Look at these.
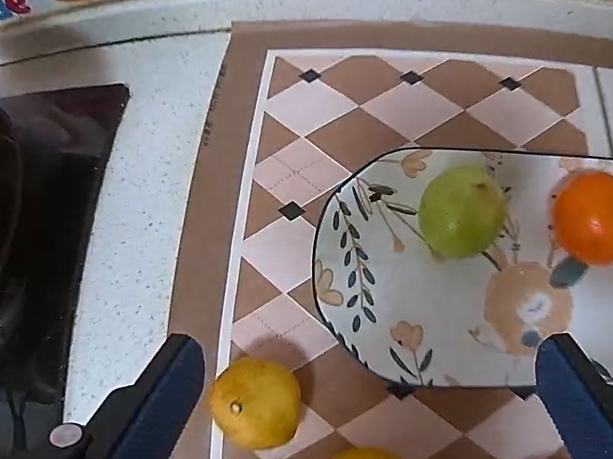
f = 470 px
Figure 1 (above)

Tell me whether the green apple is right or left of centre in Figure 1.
Right
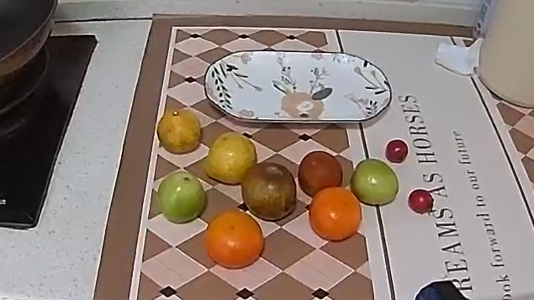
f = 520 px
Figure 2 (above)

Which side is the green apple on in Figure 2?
Left
